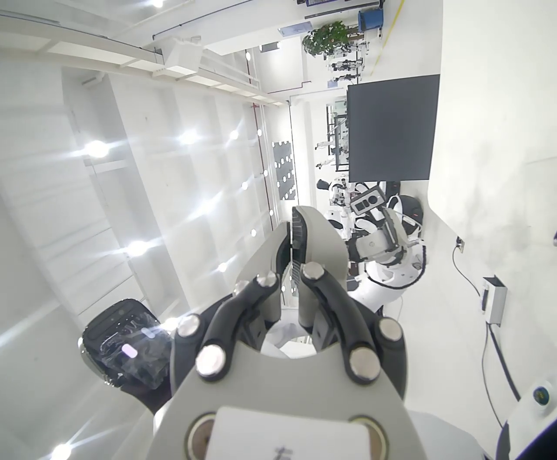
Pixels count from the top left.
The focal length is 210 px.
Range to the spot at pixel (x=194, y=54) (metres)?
3.84 m
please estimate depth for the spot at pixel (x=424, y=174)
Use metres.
1.68 m
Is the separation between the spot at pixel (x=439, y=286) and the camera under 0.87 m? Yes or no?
No
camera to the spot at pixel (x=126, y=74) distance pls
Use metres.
3.32 m
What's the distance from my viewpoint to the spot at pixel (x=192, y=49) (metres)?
3.77 m
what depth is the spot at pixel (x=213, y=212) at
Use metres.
5.13 m
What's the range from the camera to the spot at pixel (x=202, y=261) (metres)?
4.75 m
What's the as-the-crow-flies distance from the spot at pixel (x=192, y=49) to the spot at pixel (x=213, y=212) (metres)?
3.42 m
